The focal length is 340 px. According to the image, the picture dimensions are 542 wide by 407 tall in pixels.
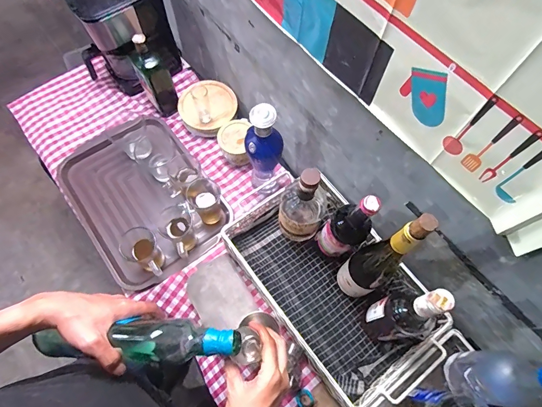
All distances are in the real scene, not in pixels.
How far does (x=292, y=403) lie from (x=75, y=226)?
1230mm

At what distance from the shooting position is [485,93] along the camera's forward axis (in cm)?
35.0

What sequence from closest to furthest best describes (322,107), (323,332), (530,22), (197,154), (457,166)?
(530,22)
(457,166)
(322,107)
(323,332)
(197,154)

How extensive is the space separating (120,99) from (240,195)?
0.451 m

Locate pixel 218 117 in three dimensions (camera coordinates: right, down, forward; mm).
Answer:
(-136, -221, 870)

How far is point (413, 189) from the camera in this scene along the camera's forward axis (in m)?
0.533

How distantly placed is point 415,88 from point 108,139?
755 millimetres

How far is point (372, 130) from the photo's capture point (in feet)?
1.751

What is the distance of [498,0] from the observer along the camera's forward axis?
295mm

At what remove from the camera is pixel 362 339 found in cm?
66.8

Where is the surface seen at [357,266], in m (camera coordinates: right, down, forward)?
(0.153, 0.112, 0.598)

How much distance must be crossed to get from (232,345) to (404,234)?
265 mm

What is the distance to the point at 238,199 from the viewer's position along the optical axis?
0.835 m

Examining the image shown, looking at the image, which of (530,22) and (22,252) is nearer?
(530,22)

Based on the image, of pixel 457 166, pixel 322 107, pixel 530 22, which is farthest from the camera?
pixel 322 107

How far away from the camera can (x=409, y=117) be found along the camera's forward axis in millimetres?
453

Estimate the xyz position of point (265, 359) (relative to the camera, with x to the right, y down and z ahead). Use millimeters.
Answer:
(-7, 201, 435)

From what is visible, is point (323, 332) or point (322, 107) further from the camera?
point (323, 332)

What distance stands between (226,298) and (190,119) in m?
0.464

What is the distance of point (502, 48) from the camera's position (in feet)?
1.026

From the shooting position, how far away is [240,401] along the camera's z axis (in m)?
0.411

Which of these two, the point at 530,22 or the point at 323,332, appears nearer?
the point at 530,22

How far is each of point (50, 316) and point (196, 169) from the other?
459 mm
